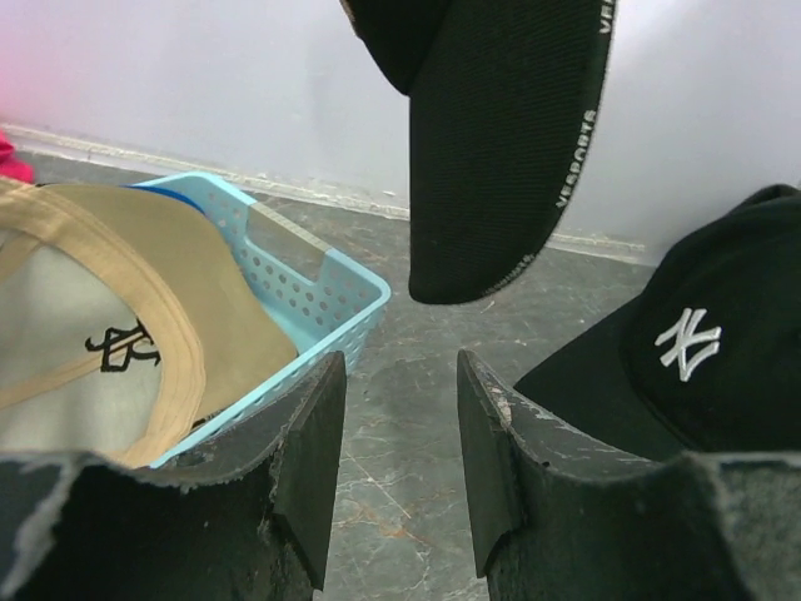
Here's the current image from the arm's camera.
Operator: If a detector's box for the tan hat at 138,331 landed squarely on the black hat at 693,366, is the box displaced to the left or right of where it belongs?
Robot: right
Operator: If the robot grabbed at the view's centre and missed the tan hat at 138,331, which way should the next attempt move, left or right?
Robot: left
